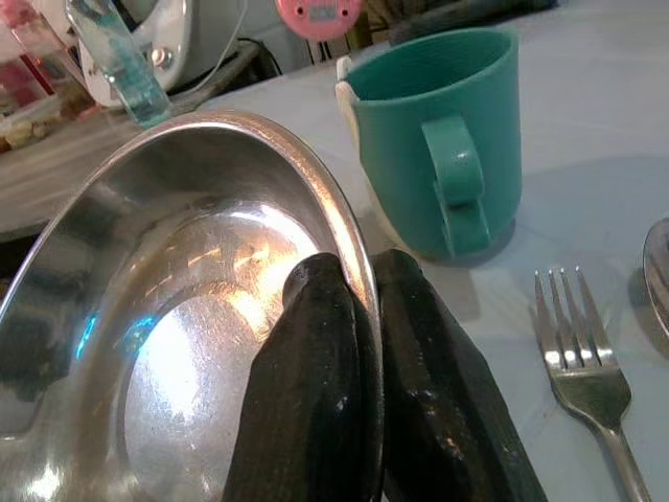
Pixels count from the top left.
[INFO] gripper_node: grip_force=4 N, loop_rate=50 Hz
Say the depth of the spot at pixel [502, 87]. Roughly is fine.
0.16 meters

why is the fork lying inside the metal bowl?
It isn't in the bowl, it's lying on the white table surface.

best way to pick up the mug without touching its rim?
grip it by the handle

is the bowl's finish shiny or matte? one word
shiny

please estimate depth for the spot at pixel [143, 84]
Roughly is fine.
0.62 meters

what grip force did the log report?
4 N

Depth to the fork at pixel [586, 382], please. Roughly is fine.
0.14 meters

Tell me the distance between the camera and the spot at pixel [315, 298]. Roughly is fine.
0.07 meters

